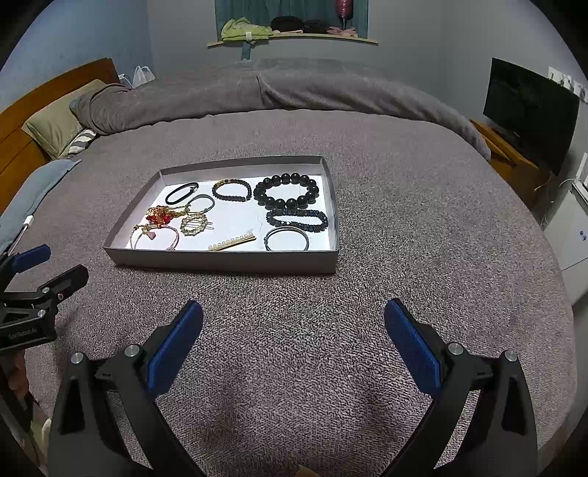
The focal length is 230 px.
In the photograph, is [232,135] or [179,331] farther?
[232,135]

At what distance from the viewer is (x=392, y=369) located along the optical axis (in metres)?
0.154

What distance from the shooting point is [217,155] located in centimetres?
43.0

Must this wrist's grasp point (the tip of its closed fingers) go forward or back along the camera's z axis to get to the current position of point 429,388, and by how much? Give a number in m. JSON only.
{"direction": "back", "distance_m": 0.074}

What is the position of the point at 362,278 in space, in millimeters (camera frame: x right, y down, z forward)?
(72, 38, 216)

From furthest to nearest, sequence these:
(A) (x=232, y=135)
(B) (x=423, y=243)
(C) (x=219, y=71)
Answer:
(C) (x=219, y=71) > (A) (x=232, y=135) > (B) (x=423, y=243)

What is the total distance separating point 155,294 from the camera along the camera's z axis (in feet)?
0.695

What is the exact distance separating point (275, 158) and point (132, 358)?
32.8cm

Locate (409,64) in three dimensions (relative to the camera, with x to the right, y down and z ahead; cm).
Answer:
(117.7, -175.2, 148.8)

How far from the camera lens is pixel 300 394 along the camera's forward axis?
0.152m

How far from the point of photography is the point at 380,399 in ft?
0.461

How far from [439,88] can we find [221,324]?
2.650m

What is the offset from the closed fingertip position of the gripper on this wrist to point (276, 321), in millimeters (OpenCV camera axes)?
(-14, 36, 64)

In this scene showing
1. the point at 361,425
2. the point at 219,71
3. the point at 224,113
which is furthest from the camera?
the point at 219,71

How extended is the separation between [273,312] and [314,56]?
90.47 inches

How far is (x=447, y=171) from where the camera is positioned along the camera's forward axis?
0.364 meters

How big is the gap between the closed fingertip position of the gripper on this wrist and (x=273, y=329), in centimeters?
7.4

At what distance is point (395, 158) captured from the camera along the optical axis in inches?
15.34

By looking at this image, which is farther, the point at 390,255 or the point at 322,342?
the point at 390,255

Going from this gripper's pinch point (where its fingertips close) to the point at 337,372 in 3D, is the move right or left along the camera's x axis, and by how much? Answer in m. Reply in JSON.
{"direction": "right", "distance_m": 0.037}

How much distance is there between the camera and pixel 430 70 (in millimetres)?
1469

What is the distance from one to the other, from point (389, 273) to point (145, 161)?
0.590 meters

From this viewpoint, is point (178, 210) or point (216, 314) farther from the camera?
point (178, 210)

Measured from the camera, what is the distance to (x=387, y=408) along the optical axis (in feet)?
0.440

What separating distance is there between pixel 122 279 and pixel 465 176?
2.027 ft

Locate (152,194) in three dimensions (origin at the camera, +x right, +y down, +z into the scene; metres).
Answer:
(-0.239, -0.079, 0.333)

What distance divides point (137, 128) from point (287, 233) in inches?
35.80
